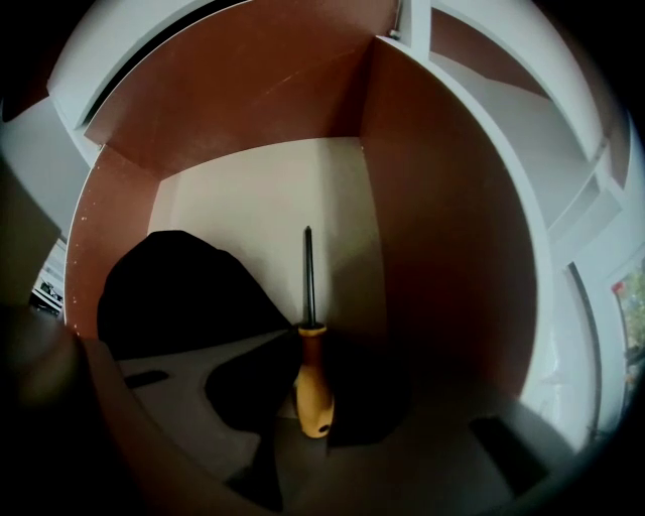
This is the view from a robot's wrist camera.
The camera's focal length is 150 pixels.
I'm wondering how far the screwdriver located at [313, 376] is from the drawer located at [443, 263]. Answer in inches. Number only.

4.6

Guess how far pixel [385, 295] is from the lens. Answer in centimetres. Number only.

11.2

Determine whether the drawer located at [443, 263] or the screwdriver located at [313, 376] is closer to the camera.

drawer

